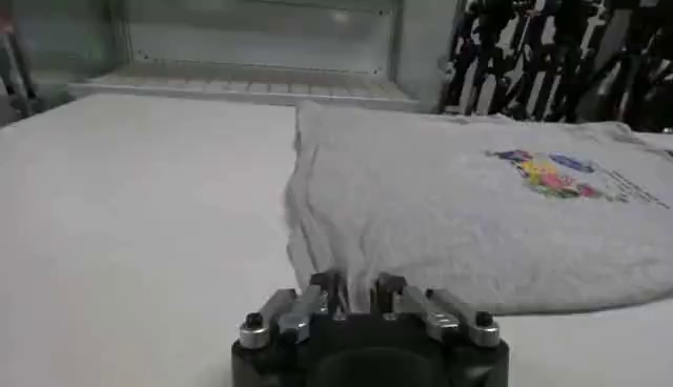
Do you have the grey fabric in sight? Format: JSON
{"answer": true}
